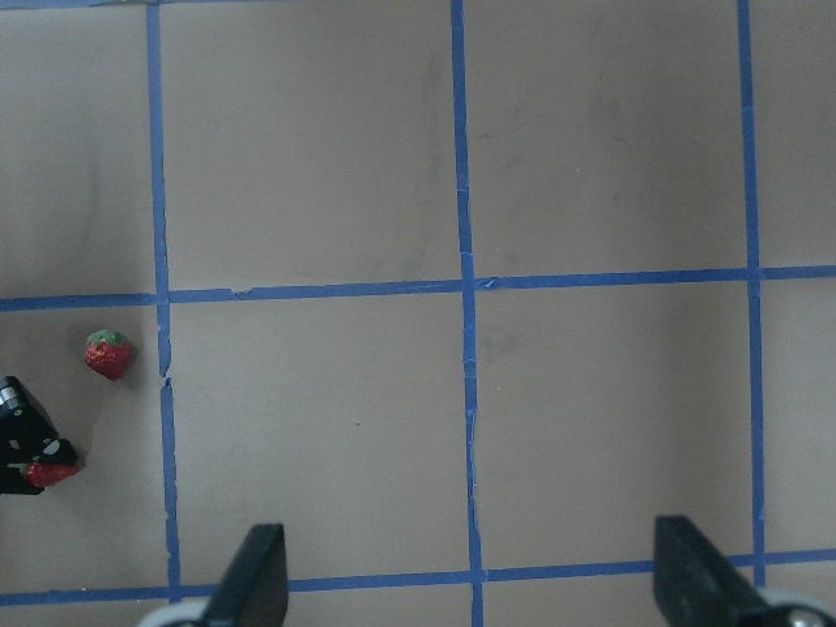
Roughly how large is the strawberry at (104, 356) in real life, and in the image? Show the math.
Actual size ≈ 3.3 cm
Edges: (97, 371), (117, 332)
Size in the image = √((117 - 97)² + (371 - 332)²) = 44 px
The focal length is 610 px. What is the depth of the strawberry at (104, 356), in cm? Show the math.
Depth = focal length × actual size / size in the image = 610 × 3.3 / 44 = 45.8 cm
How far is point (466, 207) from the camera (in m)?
0.49
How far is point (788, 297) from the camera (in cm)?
49.7
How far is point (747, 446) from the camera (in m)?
0.50
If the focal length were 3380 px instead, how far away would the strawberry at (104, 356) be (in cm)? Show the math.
Depth = focal length × actual size / size in the image = 3380 × 3.3 / 44 = 253.5 cm
